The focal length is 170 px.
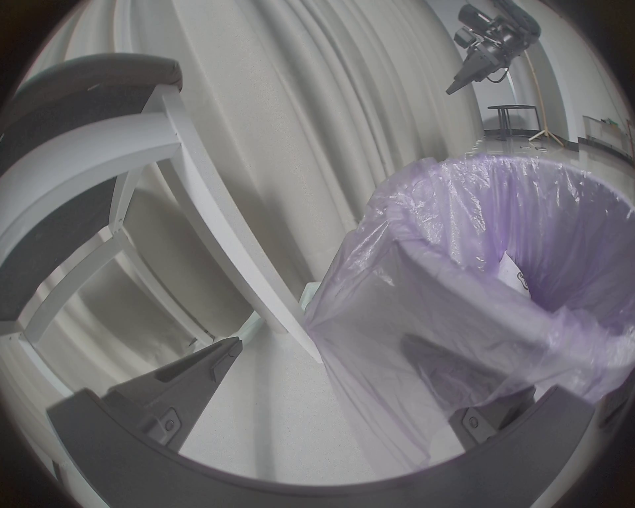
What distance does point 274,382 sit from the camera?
0.890ft

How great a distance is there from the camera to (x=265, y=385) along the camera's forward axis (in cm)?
27.0

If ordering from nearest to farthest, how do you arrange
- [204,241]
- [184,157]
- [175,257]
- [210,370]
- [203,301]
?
[210,370], [184,157], [204,241], [175,257], [203,301]

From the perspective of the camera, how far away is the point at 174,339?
1.205ft

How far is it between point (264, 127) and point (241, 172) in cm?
9.8

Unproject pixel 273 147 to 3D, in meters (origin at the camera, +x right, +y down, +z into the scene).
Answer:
(-0.083, -0.204, 0.289)

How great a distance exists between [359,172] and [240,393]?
541mm

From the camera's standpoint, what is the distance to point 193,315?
36.3cm

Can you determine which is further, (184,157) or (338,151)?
(338,151)

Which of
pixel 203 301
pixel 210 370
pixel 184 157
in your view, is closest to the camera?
pixel 210 370

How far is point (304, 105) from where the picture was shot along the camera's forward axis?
0.321 metres

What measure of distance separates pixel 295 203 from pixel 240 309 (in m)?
0.291

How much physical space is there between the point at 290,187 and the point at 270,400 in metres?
0.403

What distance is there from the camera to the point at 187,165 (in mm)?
113

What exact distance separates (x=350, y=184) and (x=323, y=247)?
0.557 feet

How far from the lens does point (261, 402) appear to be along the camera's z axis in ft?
0.792

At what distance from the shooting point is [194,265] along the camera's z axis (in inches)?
12.66

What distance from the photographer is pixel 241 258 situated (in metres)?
0.160

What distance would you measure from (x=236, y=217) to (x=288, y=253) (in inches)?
9.99

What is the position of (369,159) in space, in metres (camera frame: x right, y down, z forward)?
(0.127, -0.227, 0.367)

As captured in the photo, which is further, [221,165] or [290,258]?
[290,258]

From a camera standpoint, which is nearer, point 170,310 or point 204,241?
point 204,241

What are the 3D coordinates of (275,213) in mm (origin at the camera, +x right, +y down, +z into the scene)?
(-87, -88, 358)
